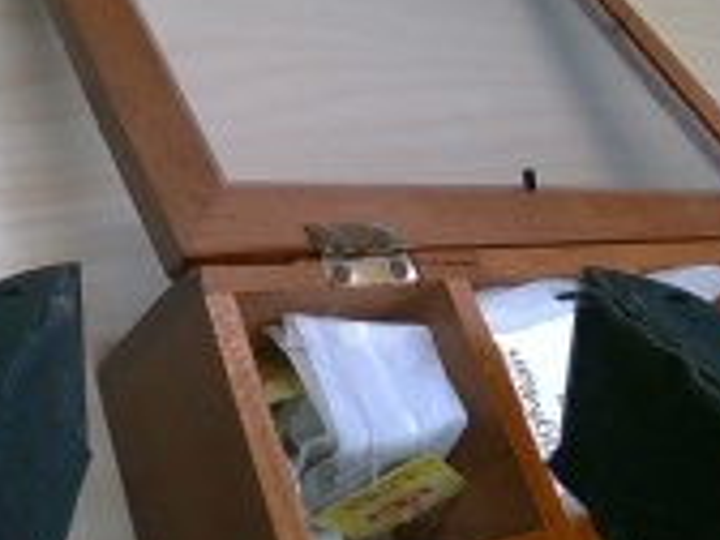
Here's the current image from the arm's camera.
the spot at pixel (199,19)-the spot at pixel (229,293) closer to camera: spot at pixel (229,293)
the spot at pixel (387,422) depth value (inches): 7.2
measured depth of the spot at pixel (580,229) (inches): 10.0
